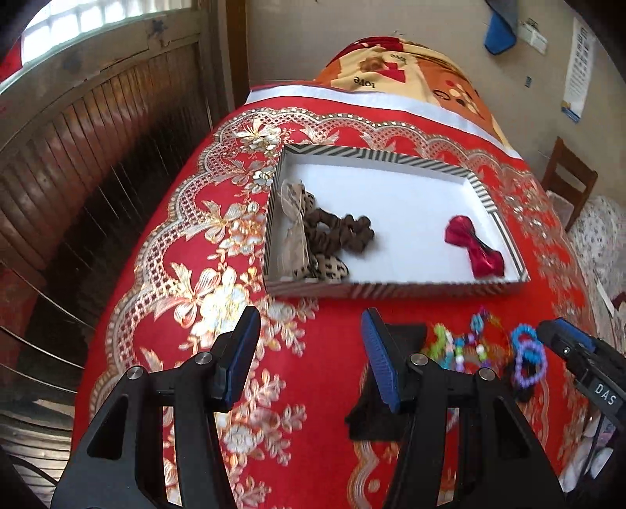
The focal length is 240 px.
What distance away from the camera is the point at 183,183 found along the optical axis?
1.059 ft

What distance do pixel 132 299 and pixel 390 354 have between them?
0.874ft

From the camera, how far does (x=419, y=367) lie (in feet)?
0.23

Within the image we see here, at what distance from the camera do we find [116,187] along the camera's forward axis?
0.31 metres

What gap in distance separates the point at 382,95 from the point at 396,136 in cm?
12.3

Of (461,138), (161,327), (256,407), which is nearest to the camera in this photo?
(256,407)

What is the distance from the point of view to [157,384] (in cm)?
6.6

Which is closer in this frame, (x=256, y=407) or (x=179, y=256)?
(x=256, y=407)

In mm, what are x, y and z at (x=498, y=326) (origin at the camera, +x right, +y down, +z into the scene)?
(224, 83, 213)

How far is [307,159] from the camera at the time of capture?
344mm

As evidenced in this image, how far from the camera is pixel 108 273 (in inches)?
12.67

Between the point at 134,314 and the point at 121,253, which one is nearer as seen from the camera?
the point at 134,314

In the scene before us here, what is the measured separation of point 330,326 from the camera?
217 mm

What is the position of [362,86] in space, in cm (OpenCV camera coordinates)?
(11.8, -38.2, 43.7)

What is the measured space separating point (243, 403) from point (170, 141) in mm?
548

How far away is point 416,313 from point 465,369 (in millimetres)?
85

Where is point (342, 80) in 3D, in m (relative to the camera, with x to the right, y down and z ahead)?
(0.071, -0.387, 0.426)

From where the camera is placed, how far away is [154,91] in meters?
0.33

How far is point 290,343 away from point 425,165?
33.4cm

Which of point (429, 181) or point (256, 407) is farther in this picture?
point (429, 181)

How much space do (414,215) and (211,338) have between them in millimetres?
288

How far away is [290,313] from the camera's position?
8.77 inches

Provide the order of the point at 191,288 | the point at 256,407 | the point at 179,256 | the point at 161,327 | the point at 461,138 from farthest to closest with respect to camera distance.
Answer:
the point at 461,138 → the point at 179,256 → the point at 191,288 → the point at 161,327 → the point at 256,407
